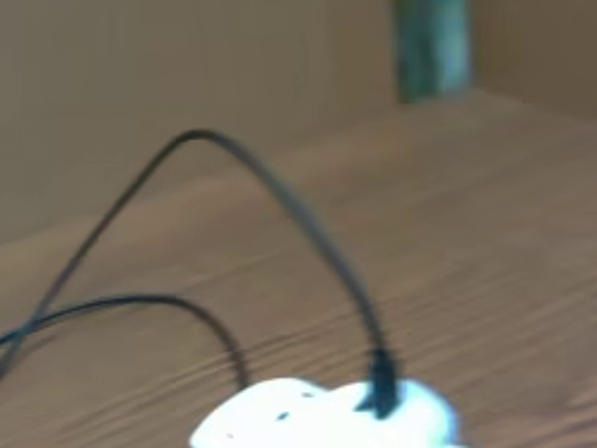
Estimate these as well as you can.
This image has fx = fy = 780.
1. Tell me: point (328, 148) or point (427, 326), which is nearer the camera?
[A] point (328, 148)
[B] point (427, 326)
B
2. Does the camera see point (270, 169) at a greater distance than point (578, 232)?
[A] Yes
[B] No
A
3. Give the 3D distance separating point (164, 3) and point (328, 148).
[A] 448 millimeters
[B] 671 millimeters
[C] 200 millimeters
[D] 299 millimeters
C
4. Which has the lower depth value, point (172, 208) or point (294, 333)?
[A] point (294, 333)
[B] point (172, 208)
A
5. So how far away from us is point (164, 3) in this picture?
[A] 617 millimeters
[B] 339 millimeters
A
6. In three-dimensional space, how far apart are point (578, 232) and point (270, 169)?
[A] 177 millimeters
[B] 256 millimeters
B
